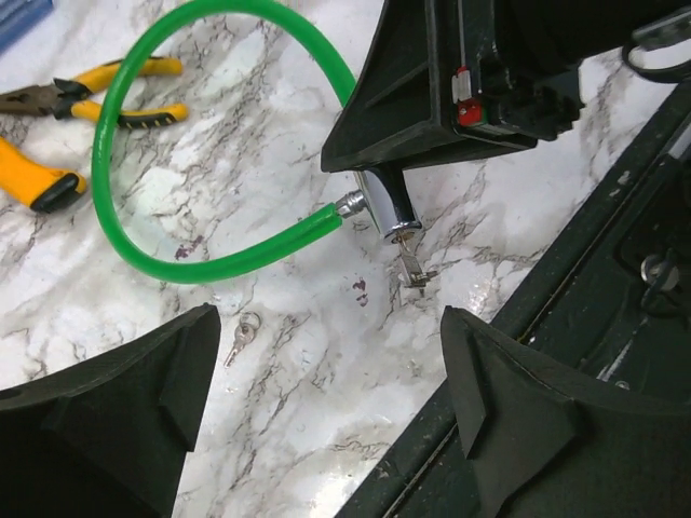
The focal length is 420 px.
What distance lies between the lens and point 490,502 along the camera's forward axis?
0.339ft

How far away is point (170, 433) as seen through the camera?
109 millimetres

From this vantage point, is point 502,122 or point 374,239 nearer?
point 502,122

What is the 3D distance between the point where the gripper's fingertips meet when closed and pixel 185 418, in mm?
56

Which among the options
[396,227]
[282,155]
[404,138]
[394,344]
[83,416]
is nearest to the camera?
[83,416]

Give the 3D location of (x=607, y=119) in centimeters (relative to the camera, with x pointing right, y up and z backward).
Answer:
(22.3, 12.5, -36.2)

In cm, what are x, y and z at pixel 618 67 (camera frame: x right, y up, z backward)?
(23.9, 17.5, -37.2)

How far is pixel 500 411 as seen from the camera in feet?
0.317

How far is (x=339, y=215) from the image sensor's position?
0.206 m

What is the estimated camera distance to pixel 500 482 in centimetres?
9.6

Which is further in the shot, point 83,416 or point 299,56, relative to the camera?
point 299,56

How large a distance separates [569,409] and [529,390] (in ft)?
0.046

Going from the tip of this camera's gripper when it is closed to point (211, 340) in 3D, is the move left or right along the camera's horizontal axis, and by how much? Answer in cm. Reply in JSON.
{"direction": "left", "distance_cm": 3.9}

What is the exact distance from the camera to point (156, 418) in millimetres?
101

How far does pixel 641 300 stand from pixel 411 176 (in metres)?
0.206

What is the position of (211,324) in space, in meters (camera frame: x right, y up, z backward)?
(-0.046, -0.020, -0.141)

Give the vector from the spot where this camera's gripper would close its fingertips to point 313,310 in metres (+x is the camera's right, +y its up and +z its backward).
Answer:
(-0.020, -0.015, -0.166)

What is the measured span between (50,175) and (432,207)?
0.282 metres

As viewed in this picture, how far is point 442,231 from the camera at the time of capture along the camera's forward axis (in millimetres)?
333

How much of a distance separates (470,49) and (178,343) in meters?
0.123

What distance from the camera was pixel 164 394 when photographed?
106 millimetres

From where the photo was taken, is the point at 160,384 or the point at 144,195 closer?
the point at 160,384

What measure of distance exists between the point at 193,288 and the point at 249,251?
0.353 ft

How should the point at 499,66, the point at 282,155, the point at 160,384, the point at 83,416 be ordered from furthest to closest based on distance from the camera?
the point at 282,155
the point at 499,66
the point at 160,384
the point at 83,416

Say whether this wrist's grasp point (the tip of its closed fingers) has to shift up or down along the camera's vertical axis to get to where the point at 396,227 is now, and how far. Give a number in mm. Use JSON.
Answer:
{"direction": "up", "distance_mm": 35}

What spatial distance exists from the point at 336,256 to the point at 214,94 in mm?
166

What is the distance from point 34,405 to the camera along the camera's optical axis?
64 mm
